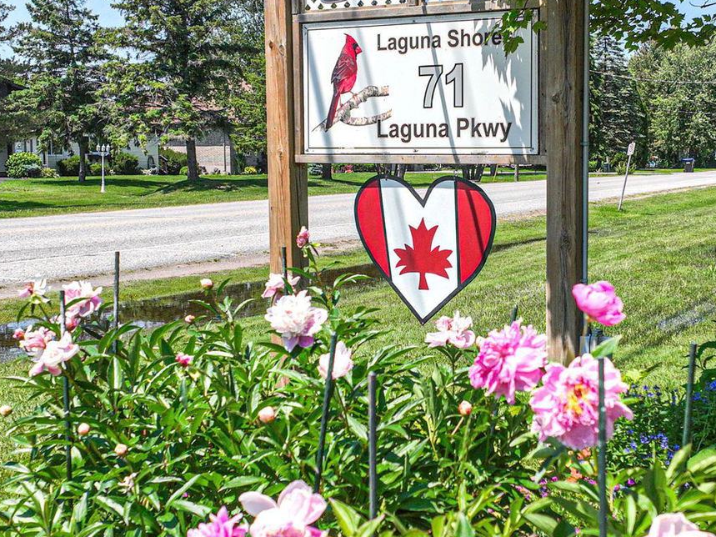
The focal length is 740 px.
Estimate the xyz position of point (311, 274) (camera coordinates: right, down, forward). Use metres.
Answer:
(-0.15, 0.02, 2.59)

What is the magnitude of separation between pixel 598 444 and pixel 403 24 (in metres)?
2.55

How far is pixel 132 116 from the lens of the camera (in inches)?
1247

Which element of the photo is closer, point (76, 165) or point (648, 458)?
point (648, 458)

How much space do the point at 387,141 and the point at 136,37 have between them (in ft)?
103

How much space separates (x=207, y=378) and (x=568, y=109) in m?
1.75

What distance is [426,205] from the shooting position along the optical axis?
10.6 feet

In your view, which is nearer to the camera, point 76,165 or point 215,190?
point 215,190

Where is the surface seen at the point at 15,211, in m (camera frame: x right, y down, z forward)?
(-8.99, -1.55, 21.10)

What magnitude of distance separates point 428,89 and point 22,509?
219cm

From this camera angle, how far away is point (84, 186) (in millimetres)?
34933

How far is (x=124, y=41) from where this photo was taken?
32038 mm

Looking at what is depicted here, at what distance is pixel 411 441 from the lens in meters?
1.82

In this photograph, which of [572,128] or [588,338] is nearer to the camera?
[588,338]

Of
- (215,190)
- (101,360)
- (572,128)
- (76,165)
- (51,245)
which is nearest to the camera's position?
(101,360)

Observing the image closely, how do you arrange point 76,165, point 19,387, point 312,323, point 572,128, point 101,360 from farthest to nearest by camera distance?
point 76,165, point 19,387, point 572,128, point 101,360, point 312,323

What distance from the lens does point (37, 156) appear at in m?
55.2

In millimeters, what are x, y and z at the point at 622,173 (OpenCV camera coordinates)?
(18040, -6465, 48687)

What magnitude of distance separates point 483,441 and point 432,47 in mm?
2022

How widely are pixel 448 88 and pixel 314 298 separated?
1134mm

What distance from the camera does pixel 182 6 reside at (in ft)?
104

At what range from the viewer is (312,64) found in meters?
3.61

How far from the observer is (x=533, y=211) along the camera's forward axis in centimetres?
1809
